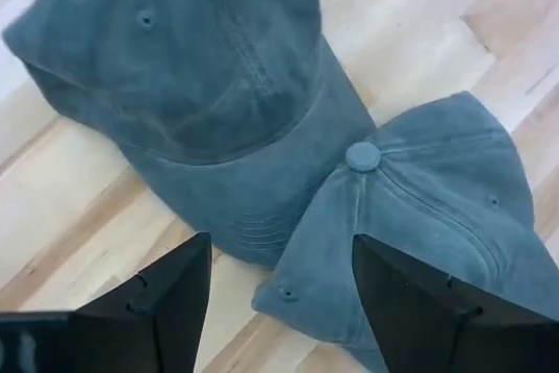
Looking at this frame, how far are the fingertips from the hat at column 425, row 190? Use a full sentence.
The hat at column 425, row 190 is located 9.7 centimetres from the end effector's fingertips.
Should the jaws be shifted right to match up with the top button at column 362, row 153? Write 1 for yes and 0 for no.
1
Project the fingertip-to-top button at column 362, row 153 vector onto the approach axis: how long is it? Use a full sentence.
The approach-axis offset between the TCP and the top button at column 362, row 153 is 6.7 centimetres.
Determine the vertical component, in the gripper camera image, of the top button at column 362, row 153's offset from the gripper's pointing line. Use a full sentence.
In end-effector coordinates, the vertical delta from the gripper's pointing axis to the top button at column 362, row 153 is 1.5 centimetres up.
